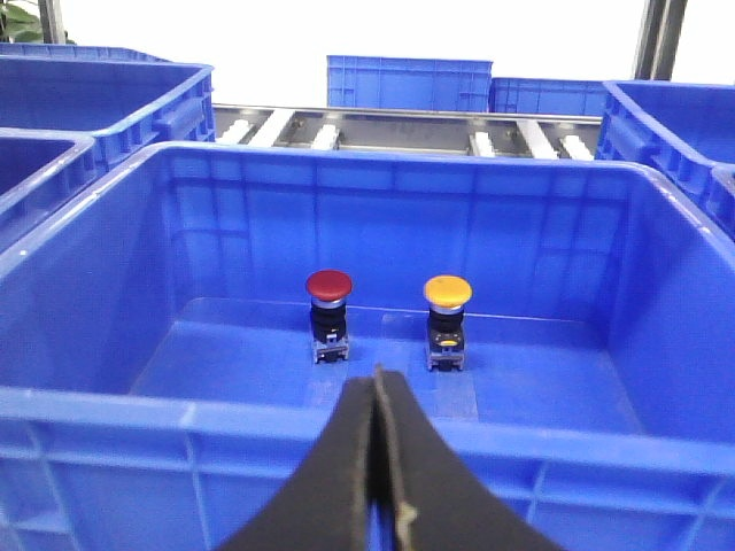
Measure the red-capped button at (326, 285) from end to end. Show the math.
Physical span: about 3.7 cm
Edge pixels: (307, 285), (351, 285)
Span in pixels = 351 - 307 = 44 px
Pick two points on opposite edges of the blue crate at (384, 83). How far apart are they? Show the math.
Physical span: about 41.7 cm
Edge pixels: (328, 80), (488, 87)
Span in pixels = sqrt((488 - 328)^2 + (87 - 80)^2) = 160 px
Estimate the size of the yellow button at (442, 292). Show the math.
Physical span: about 3.7 cm
Edge pixels: (424, 292), (471, 292)
Span in pixels = 471 - 424 = 47 px
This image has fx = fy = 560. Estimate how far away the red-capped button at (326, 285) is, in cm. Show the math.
Distance = focal length * physical span / span in pixels = 560 * 3.7 / 44 = 47.1 cm
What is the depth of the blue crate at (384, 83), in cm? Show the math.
Distance = focal length * physical span / span in pixels = 560 * 41.7 / 160 = 145.9 cm
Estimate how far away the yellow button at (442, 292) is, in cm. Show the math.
Distance = focal length * physical span / span in pixels = 560 * 3.7 / 47 = 44.1 cm
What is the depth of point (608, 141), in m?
0.716
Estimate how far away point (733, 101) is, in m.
0.750
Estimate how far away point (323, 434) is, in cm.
8.9
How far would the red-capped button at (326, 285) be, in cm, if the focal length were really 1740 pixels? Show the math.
Distance = focal length * physical span / span in pixels = 1740 * 3.7 / 44 = 146.3 cm
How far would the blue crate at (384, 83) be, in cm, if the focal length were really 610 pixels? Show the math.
Distance = focal length * physical span / span in pixels = 610 * 41.7 / 160 = 159.0 cm
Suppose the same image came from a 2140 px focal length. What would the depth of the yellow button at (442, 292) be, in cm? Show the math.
Distance = focal length * physical span / span in pixels = 2140 * 3.7 / 47 = 168.5 cm
